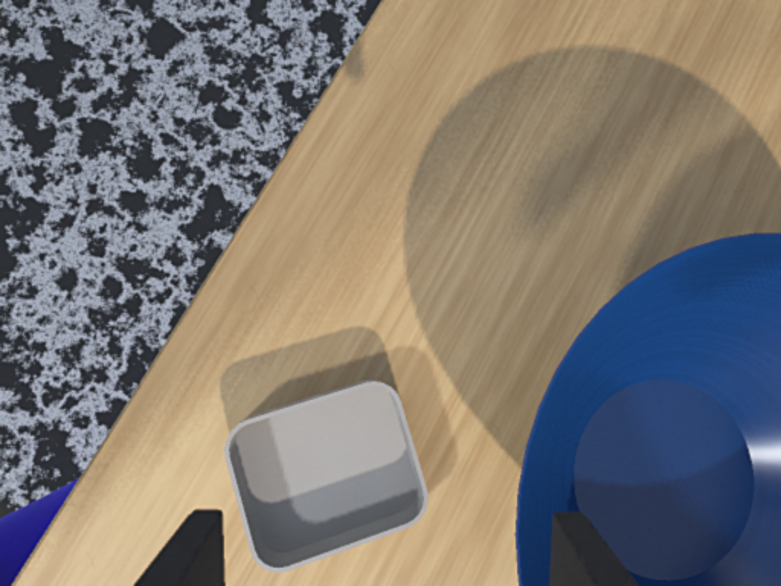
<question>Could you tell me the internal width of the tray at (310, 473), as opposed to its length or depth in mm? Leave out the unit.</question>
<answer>69</answer>
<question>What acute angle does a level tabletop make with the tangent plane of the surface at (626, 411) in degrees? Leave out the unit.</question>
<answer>0</answer>
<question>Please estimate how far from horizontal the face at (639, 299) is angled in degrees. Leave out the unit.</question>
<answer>57</answer>
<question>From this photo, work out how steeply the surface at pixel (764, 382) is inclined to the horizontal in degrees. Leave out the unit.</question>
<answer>49</answer>
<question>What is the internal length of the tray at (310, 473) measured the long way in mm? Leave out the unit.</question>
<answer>84</answer>
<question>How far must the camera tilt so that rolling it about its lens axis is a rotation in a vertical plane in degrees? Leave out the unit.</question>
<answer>80</answer>
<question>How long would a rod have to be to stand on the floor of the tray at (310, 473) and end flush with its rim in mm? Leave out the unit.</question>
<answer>19</answer>
